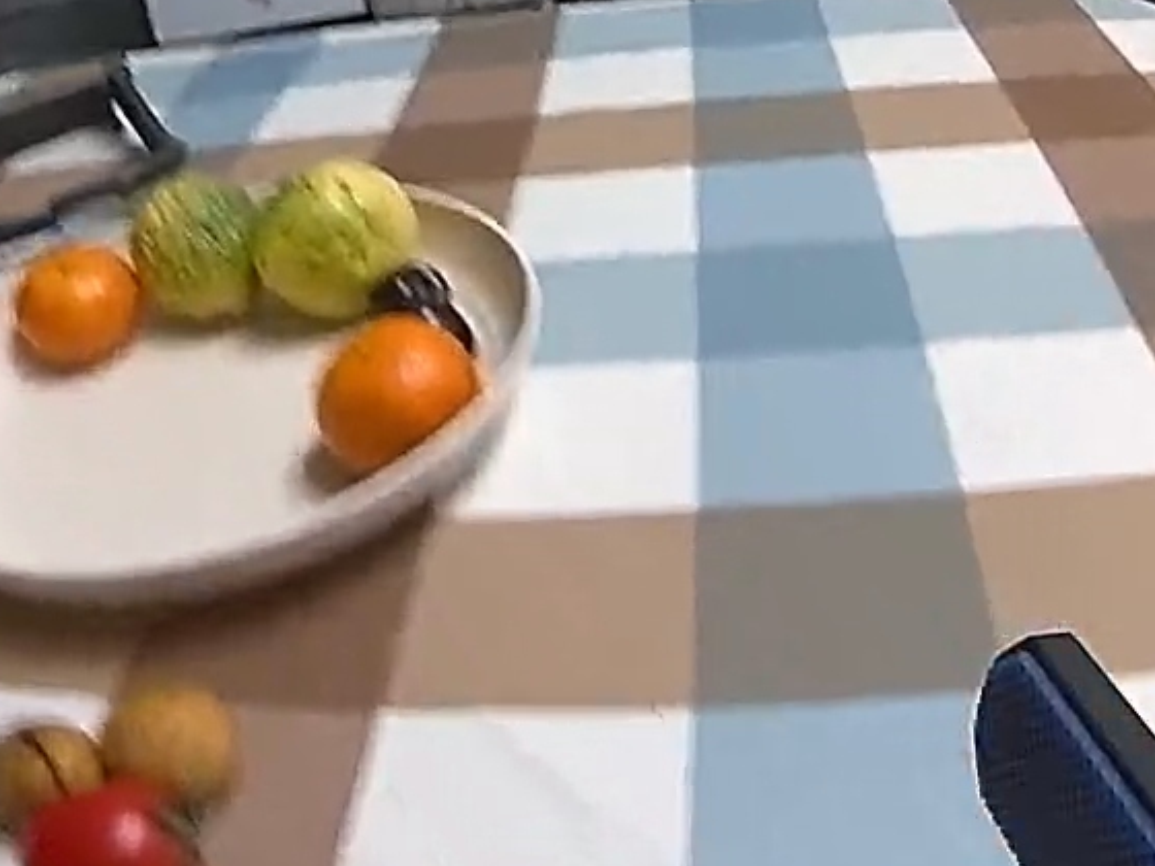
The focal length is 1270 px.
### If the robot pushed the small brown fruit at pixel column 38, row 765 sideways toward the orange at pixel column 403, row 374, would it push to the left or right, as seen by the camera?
Right

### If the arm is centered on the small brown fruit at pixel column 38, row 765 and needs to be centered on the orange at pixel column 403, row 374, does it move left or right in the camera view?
Right

